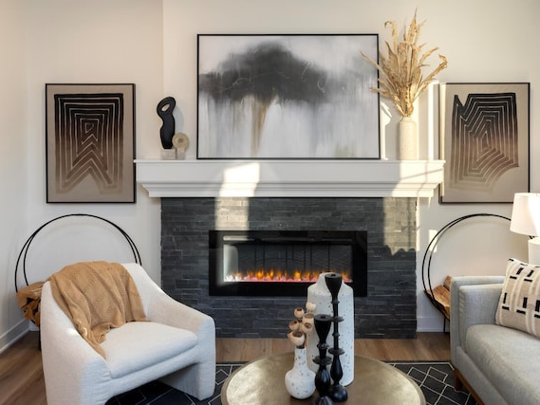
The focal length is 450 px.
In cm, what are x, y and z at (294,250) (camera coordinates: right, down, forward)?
(20, 39, 362)

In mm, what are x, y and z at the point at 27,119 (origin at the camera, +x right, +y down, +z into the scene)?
(-1994, -680, 3717)

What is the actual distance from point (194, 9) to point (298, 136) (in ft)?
4.20

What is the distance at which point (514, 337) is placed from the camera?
7.46 feet

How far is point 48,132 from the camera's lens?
12.2ft

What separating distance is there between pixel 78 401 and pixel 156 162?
1835 millimetres

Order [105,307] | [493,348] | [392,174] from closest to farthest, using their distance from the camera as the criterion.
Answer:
[493,348]
[105,307]
[392,174]

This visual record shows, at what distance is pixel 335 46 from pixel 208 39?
3.24ft

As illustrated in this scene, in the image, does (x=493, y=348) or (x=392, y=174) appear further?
(x=392, y=174)

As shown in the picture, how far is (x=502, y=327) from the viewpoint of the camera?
8.00 ft

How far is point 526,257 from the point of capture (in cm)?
367

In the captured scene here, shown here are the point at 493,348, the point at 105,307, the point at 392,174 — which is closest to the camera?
the point at 493,348

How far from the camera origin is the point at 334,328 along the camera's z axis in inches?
71.1

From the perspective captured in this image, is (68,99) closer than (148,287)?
No

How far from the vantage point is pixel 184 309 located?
105 inches

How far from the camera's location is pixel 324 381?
172cm

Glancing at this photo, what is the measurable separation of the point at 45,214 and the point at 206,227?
1387 millimetres

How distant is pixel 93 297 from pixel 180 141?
138 cm

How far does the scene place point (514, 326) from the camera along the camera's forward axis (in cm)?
239

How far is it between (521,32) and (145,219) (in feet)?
11.0

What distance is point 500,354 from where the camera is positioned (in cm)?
213

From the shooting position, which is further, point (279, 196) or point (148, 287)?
point (279, 196)

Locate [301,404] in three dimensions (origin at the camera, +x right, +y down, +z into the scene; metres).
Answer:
(0.12, 0.76, 1.72)
